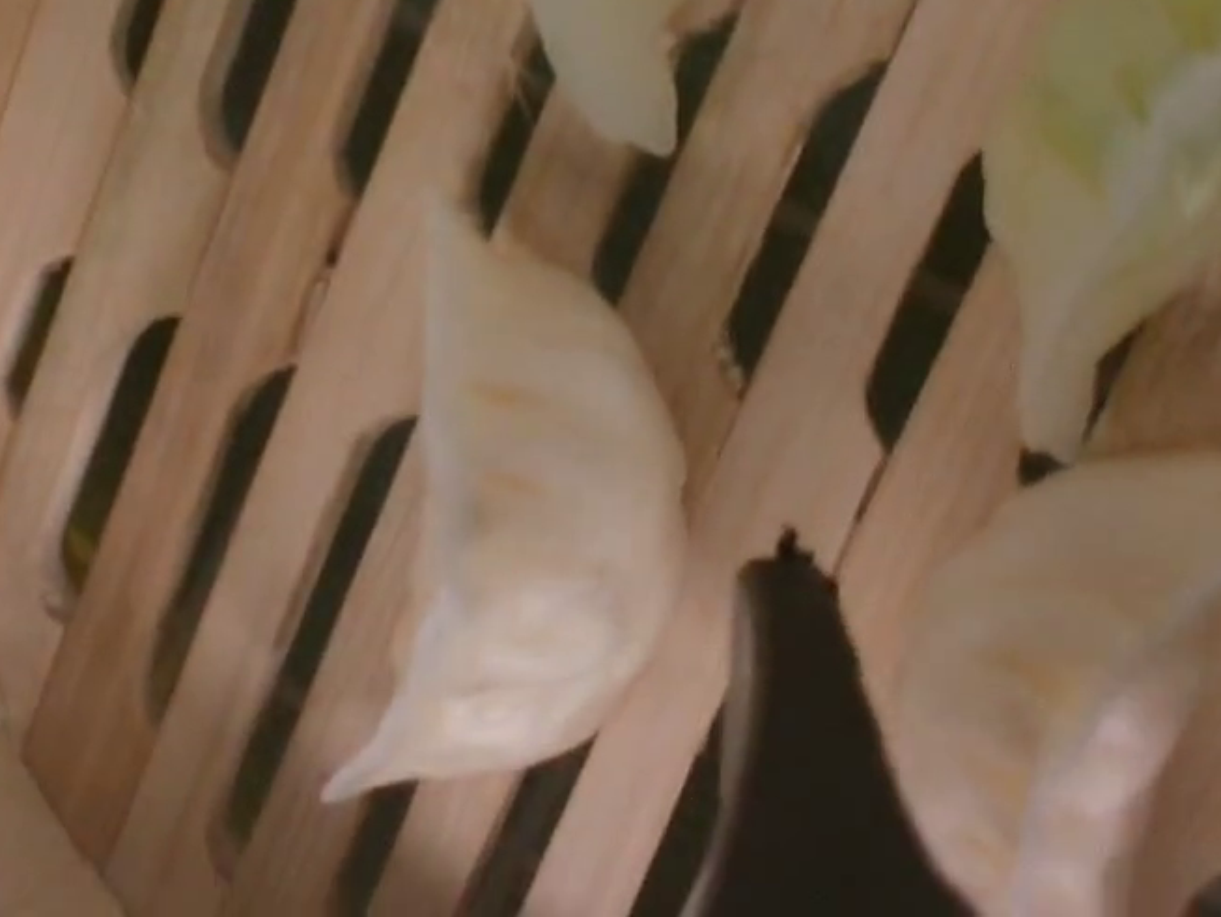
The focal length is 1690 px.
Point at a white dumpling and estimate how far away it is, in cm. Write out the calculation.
Location: (546, 428)
Endpoints: (487, 770), (575, 277)
Size in pixels = √((575 - 487)² + (770 - 277)²) = 501 px
Actual size ≈ 4.7 cm
Distance from the camera = focal length · actual size / size in pixels = 1690 · 4.7 / 501 = 15.9 cm
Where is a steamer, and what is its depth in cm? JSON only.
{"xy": [64, 36], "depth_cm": 18.7}
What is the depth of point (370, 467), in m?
0.179
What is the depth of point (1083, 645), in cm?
13.4
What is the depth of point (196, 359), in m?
0.186
